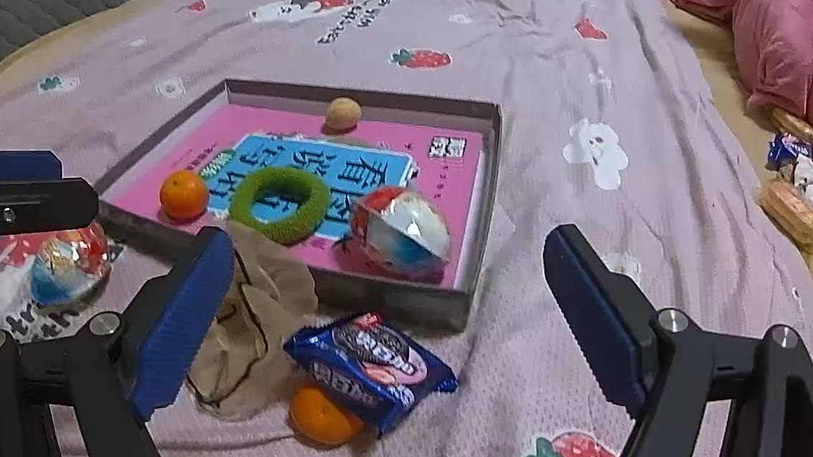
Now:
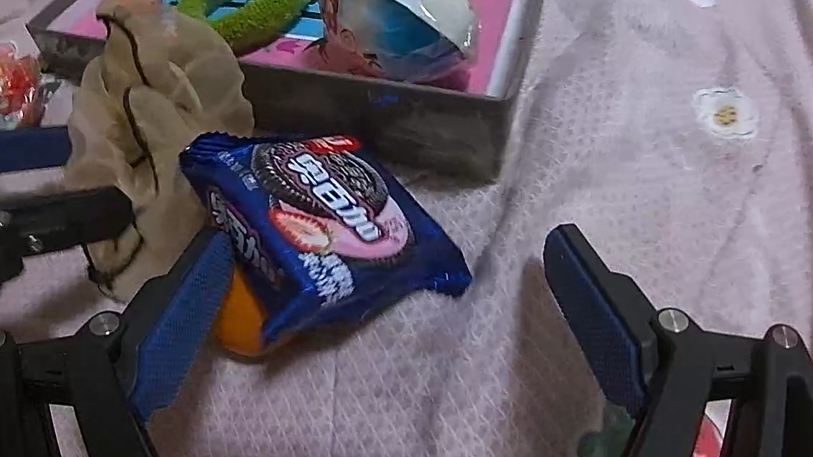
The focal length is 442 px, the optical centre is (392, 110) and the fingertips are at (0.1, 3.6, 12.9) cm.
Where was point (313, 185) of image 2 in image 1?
[371, 349]
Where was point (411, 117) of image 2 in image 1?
[410, 298]
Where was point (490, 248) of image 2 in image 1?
[464, 368]
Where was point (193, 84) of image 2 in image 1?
[274, 281]
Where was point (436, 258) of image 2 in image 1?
[439, 375]
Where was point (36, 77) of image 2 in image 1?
[105, 243]
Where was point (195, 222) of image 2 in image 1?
[289, 365]
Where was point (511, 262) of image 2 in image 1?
[477, 375]
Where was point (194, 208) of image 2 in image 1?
[289, 357]
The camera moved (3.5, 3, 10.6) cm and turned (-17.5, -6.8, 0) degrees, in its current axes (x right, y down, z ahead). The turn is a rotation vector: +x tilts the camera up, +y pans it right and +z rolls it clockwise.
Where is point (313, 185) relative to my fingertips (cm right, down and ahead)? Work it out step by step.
Match in image 1: (371, 349)
Lens distortion: large, but it has little effect on this depth
Without the rotation = (371, 349) rotated by (17.5, 6.8, 0) degrees = (423, 195)
Disparity in x = 423 − 313 = 110 px
Pixels from centre = 423 − 392 = 31 px
Depth = (focal length × move right − pixels from centre × move ahead) ÷ disparity = (442 × 3.5 − 31 × 10.6) ÷ 110 = (1547 − 328.6) ÷ 110 = 1218.4 ÷ 110 = 11.1 cm
Right of the camera = (x − centre x) × depth ÷ focal length = (313 − 392) × 11.1 ÷ 442 = -2.0 cm
Down from the camera = (y − centre y) × depth ÷ focal length = (185 − 110) × 11.1 ÷ 442 = 1.9 cm
Offset = (right, down, depth) − fingertips = (-2.0, 1.9, 11.1) − (0.1, 3.6, 12.9) = (-2.1, -1.7, -1.8) cm
Between the fingers? no
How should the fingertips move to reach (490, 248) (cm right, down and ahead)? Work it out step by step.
Match in image 1: (464, 368)
Lens distortion: too large to triangulate
Depth by eye ≈ 12.9 cm
Right of the camera ≈ 3.0 cm
Down from the camera ≈ 4.3 cm
Offset = (right, down, depth) − fingertips = (3.0, 4.3, 12.9) − (0.1, 3.6, 12.9) = (2.9, 0.7, 0.0) cm
Between the fingers? maybe
